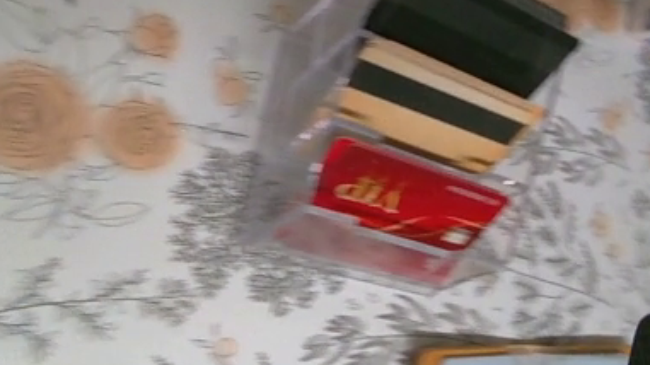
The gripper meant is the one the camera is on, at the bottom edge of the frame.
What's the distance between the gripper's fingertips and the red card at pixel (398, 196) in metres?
The red card at pixel (398, 196) is 0.178 m away.
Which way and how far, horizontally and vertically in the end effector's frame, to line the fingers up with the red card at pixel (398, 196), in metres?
To line the gripper up with the red card at pixel (398, 196) in its own frame, it should move 0.039 m right and 0.078 m down.
